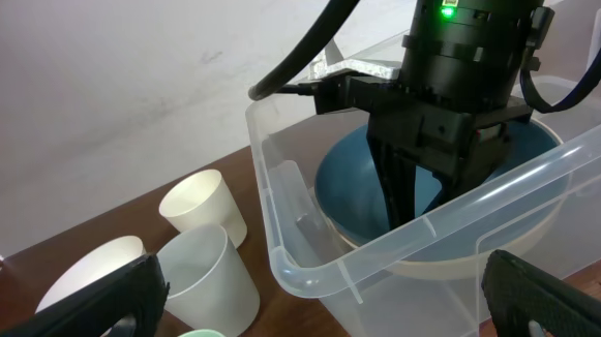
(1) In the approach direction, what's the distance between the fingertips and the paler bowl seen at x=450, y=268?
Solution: 0.078 meters.
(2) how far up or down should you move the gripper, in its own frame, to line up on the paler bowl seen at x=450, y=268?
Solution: 0.078 meters down.
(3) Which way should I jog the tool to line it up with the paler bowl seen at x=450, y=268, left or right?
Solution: Right.
